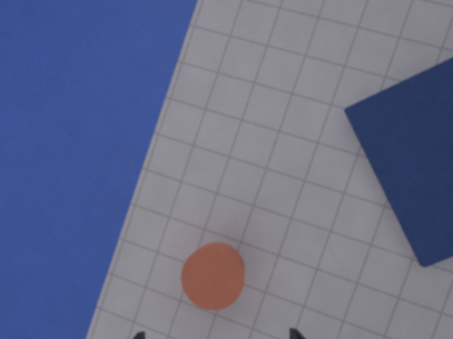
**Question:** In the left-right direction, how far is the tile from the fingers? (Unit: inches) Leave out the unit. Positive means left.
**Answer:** -5.2

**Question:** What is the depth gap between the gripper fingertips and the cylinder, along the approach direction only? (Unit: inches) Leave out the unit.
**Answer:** 1.7

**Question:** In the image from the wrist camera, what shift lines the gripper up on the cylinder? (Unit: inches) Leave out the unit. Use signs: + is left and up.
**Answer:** [0.0, 0.3]

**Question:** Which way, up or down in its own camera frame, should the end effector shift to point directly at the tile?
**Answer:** up

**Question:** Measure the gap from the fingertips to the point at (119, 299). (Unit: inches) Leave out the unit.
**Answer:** 3.9

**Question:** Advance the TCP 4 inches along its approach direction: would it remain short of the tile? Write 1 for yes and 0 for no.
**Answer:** 0

